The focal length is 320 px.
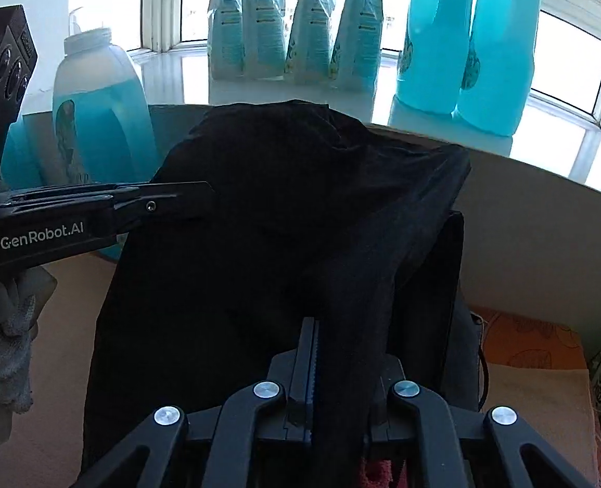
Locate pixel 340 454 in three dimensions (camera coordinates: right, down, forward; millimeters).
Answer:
(9, 54, 69)

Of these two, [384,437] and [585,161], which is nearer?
[384,437]

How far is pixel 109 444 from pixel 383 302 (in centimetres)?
16.1

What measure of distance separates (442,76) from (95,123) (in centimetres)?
36.6

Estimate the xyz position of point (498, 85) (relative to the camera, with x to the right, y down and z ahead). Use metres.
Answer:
(0.196, -0.164, 0.250)

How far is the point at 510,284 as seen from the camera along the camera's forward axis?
292 millimetres

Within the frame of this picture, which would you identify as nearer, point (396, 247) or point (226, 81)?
point (396, 247)

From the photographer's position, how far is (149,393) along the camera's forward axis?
0.140 metres

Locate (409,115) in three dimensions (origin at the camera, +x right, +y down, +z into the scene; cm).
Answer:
(10.6, -12.9, 28.9)

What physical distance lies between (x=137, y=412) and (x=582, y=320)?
461 millimetres

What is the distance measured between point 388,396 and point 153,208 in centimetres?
13.4

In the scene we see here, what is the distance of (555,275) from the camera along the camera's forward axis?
26.2 cm

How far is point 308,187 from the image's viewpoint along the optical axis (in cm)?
16.6

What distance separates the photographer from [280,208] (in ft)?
0.550

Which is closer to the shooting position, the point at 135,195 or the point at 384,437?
the point at 384,437

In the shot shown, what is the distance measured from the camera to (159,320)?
15.5 cm

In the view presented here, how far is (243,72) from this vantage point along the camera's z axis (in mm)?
412

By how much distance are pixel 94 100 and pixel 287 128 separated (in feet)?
0.732

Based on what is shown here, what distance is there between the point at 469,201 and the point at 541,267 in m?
0.117

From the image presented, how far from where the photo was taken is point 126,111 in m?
0.269

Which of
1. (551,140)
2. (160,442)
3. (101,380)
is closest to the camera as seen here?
(160,442)

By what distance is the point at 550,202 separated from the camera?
22.6cm

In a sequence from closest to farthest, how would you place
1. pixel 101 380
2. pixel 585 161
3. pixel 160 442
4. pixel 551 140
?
pixel 160 442 < pixel 101 380 < pixel 585 161 < pixel 551 140
